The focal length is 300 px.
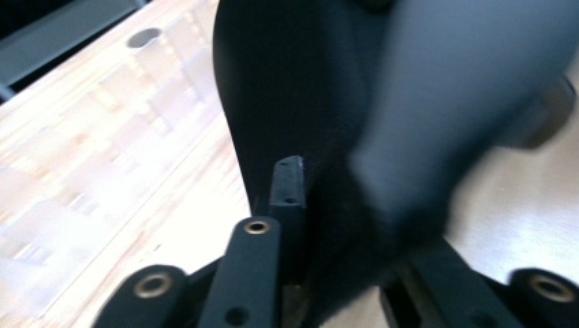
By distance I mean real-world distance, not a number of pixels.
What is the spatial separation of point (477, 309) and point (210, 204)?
0.262 meters

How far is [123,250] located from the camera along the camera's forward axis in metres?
0.224

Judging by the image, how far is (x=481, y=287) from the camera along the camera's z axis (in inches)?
2.18

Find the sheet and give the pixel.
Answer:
[287, 82]

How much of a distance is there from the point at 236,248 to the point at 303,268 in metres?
0.022

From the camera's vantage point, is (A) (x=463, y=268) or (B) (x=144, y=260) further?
(B) (x=144, y=260)

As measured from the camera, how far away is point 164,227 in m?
0.250

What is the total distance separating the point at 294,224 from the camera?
81mm

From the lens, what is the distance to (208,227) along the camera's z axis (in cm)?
26.3

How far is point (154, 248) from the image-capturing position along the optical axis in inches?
9.13

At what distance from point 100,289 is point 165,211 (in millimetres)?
82

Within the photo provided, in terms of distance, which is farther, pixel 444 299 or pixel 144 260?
pixel 144 260

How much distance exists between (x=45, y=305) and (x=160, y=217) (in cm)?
9.5

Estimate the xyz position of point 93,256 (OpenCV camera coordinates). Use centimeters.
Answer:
(-14.3, 6.7, 21.4)

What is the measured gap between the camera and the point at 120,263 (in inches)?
8.46

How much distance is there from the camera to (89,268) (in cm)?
20.6

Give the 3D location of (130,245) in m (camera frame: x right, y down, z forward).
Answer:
(-0.124, 0.063, 0.229)

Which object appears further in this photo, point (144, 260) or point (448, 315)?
point (144, 260)
